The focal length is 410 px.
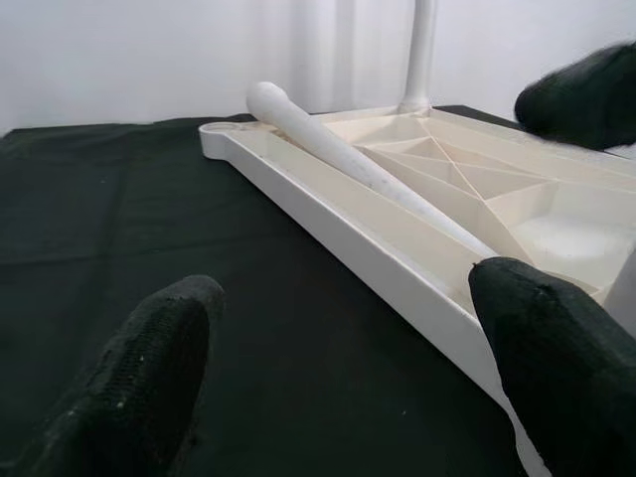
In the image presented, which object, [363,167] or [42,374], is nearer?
[42,374]

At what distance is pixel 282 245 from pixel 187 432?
23.8 cm

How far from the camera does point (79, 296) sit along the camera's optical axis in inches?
10.35

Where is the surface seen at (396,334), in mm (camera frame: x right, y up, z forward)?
(42, -54, 228)

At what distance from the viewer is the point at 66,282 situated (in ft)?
0.90

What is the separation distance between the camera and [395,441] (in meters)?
0.17

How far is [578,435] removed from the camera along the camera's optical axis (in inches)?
2.45

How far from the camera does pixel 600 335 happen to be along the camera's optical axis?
2.46 inches

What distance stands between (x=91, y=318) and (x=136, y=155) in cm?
32.0

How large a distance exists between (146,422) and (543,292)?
0.230ft

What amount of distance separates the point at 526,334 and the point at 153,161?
0.50 metres

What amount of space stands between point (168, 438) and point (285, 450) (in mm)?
119

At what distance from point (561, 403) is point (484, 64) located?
84.7 centimetres

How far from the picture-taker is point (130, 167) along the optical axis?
1.553ft

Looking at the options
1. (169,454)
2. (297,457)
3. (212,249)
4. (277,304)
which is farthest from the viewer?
(212,249)

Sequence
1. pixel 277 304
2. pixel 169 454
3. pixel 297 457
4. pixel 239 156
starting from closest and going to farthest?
1. pixel 169 454
2. pixel 297 457
3. pixel 277 304
4. pixel 239 156

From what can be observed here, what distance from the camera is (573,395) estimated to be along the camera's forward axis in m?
0.06

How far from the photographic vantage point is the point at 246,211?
37.2 cm

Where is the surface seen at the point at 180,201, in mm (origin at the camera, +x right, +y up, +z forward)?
(-136, 35, 391)

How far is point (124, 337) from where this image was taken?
6.9cm

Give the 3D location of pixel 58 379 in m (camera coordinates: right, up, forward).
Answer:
(-0.132, -0.071, 0.202)

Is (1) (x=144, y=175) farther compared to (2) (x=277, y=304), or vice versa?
(1) (x=144, y=175)
